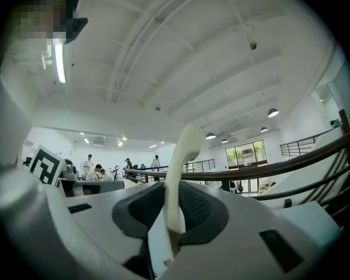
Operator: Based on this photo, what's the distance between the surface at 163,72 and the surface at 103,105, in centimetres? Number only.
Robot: 249.8
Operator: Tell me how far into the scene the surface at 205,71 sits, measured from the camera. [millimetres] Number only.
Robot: 2270
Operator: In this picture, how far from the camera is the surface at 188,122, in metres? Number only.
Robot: 5.188
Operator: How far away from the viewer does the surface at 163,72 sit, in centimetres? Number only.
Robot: 224.3
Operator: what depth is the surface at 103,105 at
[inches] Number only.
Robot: 97.3
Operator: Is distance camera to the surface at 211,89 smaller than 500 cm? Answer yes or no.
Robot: Yes.
